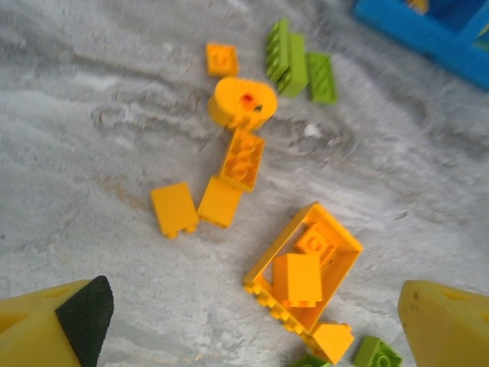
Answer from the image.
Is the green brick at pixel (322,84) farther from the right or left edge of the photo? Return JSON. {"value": "left"}
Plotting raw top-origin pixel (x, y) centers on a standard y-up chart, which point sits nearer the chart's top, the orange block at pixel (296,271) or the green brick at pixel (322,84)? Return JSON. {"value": "the orange block"}
